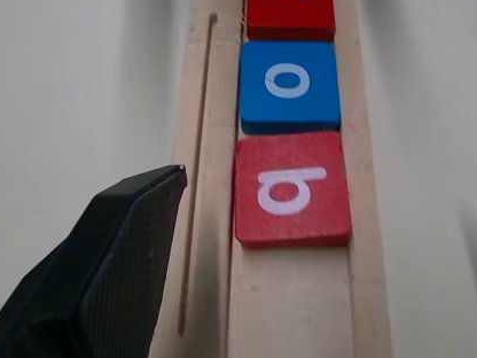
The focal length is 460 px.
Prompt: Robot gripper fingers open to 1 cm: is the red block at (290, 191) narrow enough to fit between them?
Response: nope

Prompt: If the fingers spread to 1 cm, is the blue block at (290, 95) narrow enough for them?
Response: nope

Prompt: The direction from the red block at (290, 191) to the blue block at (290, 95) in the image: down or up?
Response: up

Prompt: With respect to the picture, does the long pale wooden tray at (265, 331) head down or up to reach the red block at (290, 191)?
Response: up

